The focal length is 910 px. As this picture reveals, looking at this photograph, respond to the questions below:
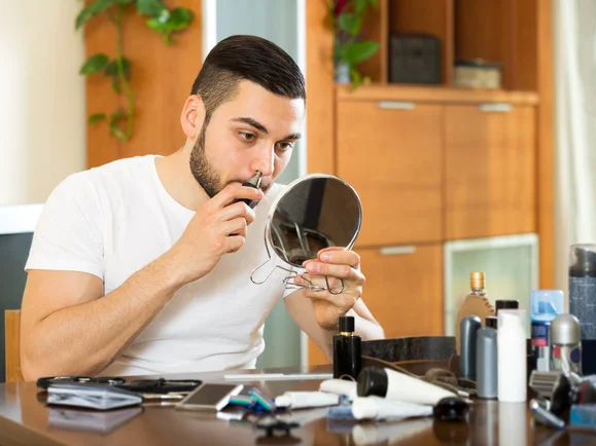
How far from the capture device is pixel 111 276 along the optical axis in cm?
178

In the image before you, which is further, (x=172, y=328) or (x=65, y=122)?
(x=65, y=122)

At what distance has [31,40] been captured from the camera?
129 inches

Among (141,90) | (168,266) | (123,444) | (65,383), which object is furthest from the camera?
(141,90)

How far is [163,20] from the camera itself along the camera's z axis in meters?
3.12

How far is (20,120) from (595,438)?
8.56 ft

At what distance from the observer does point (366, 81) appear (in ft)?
11.5

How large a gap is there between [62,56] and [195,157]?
5.53 feet

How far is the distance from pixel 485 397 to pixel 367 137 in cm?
226

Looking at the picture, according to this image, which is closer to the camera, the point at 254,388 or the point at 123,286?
the point at 254,388

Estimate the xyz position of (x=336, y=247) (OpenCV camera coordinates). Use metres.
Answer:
(0.07, 0.04, 1.65)

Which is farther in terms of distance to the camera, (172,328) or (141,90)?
(141,90)

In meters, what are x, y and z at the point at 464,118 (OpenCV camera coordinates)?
(0.70, -0.44, 3.85)

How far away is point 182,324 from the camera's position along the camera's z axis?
1.80 meters

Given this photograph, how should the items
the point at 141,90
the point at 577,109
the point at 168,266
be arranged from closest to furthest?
the point at 168,266, the point at 141,90, the point at 577,109

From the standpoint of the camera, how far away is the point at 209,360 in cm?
182

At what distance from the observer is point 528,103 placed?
4.08 metres

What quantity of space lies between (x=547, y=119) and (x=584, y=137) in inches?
7.8

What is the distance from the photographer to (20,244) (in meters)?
1.95

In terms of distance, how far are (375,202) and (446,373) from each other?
216cm

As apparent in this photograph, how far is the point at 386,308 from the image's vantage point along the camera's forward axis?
357 cm

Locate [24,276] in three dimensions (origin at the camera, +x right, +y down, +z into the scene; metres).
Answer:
(-0.59, 0.12, 1.97)

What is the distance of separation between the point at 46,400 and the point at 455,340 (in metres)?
0.65
